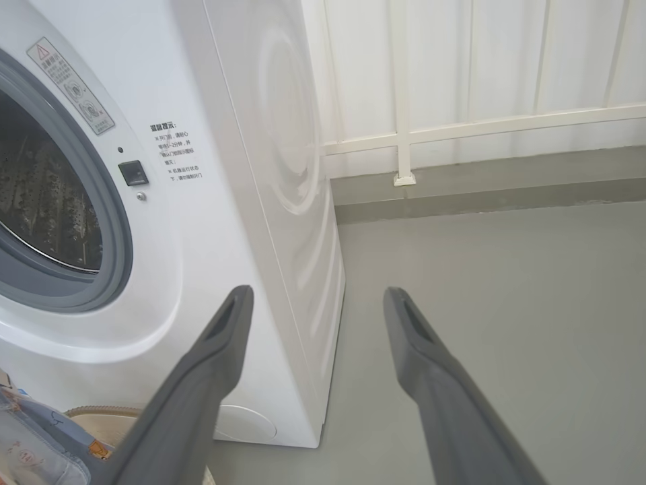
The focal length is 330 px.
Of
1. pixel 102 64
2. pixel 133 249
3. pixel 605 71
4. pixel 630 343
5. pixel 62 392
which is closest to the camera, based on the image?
pixel 102 64

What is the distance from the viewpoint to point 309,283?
0.50 m

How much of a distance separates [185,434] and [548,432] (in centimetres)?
59.6

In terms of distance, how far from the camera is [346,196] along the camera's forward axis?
1185 millimetres

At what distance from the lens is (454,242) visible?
3.108ft

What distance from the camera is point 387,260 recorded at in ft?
3.06

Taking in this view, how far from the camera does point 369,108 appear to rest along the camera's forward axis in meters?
1.14

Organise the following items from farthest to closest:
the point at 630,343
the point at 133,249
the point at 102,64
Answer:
the point at 630,343, the point at 133,249, the point at 102,64

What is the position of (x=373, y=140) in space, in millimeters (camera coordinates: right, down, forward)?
(166, -343, 1156)

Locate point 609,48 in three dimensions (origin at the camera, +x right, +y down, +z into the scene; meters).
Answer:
(0.784, -0.532, 0.939)

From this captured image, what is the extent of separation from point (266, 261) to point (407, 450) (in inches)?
14.89

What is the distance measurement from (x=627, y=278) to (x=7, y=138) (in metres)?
1.22

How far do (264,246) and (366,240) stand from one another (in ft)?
2.41

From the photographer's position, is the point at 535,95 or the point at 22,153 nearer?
the point at 22,153

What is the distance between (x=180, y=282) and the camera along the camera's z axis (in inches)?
13.38

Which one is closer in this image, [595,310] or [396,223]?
[595,310]

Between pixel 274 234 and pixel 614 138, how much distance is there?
1329 millimetres

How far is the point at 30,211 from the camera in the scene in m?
0.53

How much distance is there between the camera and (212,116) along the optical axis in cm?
26.0

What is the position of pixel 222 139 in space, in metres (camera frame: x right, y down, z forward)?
(-0.082, -0.083, 0.272)

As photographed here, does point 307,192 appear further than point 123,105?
Yes

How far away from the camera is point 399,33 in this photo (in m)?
0.99

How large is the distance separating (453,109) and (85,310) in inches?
44.28
